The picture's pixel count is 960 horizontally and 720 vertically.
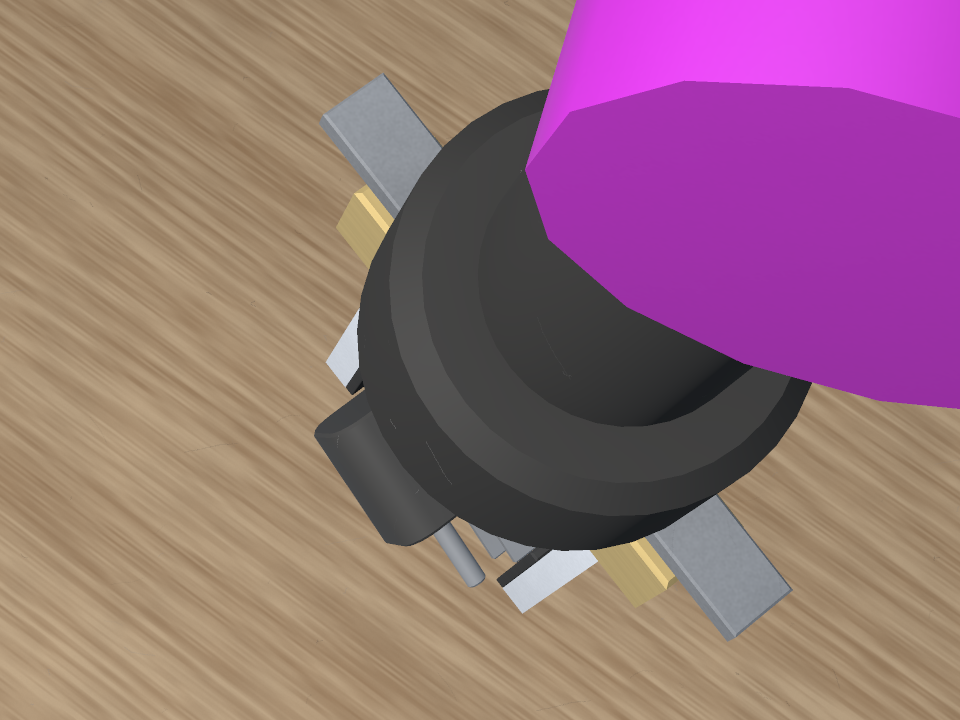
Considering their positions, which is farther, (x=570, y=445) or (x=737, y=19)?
(x=570, y=445)

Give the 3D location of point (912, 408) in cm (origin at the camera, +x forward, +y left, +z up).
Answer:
(162.6, -26.3, -2.9)

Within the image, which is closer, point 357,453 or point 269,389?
point 357,453

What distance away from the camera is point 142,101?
168.2 centimetres

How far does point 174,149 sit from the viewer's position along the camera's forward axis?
167.1 centimetres

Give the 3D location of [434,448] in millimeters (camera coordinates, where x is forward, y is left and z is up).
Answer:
(450, 8, -15)

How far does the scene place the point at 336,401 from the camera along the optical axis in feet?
5.298

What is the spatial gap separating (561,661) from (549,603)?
36 millimetres

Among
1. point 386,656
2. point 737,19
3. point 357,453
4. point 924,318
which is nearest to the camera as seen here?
point 737,19

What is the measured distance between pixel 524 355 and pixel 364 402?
166 millimetres

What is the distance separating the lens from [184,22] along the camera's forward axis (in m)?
1.702

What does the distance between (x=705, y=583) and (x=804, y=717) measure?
1.095 m

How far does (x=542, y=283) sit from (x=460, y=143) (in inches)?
2.15

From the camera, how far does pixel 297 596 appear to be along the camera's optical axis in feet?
5.153

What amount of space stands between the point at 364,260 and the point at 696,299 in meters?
0.206

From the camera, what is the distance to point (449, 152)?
0.451m

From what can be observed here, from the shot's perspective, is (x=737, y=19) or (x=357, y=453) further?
(x=357, y=453)

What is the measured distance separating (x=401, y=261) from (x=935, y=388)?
0.474 ft

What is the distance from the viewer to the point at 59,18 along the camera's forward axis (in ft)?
5.579

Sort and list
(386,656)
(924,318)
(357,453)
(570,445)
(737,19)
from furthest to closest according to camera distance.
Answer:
(386,656)
(357,453)
(570,445)
(924,318)
(737,19)

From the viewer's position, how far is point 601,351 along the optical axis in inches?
15.91

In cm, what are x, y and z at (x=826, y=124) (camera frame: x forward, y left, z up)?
(26.5, -3.4, 2.3)

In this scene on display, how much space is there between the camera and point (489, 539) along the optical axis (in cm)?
60.8
